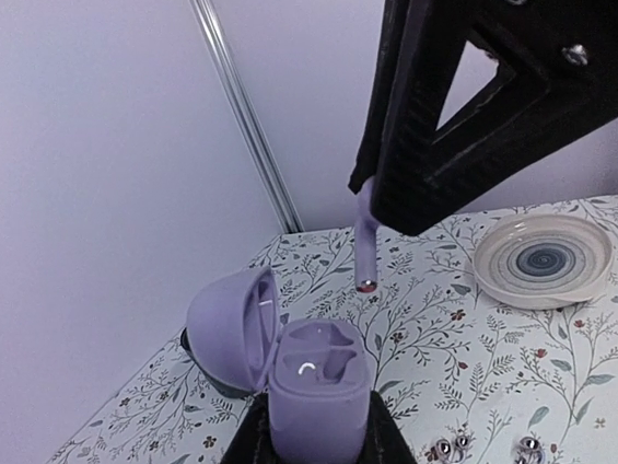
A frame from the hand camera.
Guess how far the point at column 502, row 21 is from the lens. approx. 6.8 centimetres
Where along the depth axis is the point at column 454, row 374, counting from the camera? approx. 32.9 centimetres
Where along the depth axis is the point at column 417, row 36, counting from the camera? approx. 6.8 centimetres
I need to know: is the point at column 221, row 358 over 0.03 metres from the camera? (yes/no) yes
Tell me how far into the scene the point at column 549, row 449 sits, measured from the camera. approx. 21.4 centimetres
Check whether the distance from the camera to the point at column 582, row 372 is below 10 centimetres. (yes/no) no
